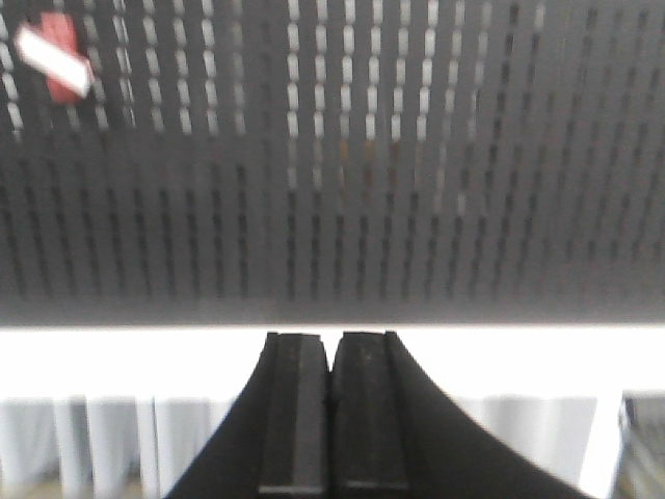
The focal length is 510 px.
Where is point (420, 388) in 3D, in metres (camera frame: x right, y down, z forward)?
(0.015, 0.027, 0.088)

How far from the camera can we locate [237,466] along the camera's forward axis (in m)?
0.069

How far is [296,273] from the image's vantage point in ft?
1.126

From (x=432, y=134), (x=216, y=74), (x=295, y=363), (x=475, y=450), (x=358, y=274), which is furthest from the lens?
(x=358, y=274)

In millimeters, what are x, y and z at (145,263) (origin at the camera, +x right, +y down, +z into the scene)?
(-121, 20, 334)

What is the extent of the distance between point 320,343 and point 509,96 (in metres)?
0.256

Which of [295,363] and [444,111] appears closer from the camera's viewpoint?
[295,363]

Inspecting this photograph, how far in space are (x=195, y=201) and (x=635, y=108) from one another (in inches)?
11.03

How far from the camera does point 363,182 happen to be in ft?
1.069

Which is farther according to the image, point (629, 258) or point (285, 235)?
point (629, 258)

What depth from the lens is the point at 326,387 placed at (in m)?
0.092

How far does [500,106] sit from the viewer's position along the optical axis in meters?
0.316

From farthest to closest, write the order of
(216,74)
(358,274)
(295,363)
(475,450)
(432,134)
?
(358,274) > (432,134) > (216,74) > (295,363) > (475,450)

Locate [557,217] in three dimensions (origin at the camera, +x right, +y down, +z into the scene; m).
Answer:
(0.149, -0.010, 0.343)

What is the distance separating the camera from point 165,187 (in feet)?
1.043

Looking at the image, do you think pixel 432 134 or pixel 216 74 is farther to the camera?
pixel 432 134

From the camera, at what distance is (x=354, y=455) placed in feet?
0.243

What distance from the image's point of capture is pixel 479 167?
32.8 centimetres

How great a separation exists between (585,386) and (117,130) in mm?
352

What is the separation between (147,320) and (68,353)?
59mm

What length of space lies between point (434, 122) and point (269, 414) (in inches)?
10.37

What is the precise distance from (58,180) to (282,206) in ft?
0.441

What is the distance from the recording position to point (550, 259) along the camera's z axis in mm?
353
